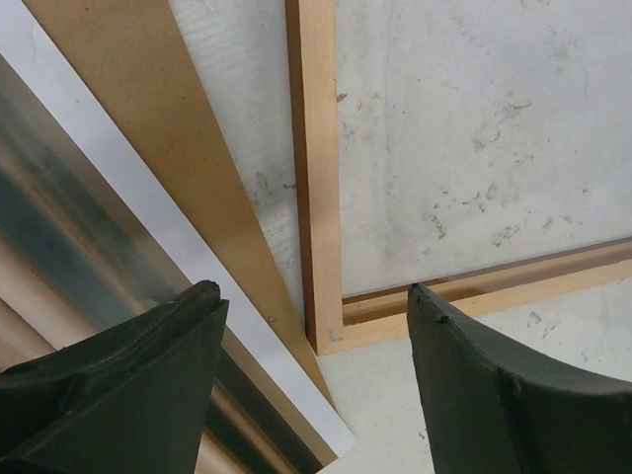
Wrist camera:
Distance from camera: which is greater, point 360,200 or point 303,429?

point 303,429

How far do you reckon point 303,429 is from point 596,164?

9.9 in

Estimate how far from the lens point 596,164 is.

10.6 in

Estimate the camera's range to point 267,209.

8.2 in

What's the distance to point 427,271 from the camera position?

10.0 in

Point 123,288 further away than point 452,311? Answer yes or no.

yes

